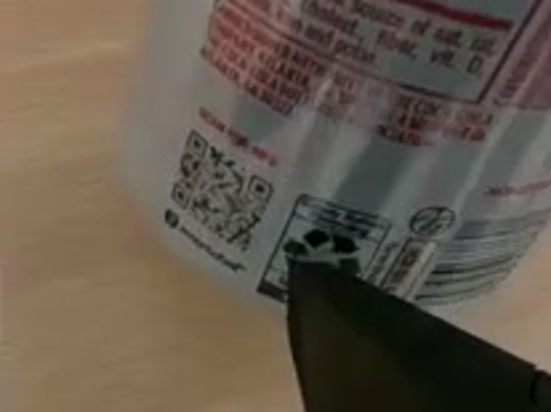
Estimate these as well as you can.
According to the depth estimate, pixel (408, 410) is eight centimetres from the camera.
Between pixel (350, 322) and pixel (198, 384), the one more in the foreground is pixel (350, 322).
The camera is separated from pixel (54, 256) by fifteen centimetres.
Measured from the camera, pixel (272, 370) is fifteen centimetres away.
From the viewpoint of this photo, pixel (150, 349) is fifteen centimetres away.
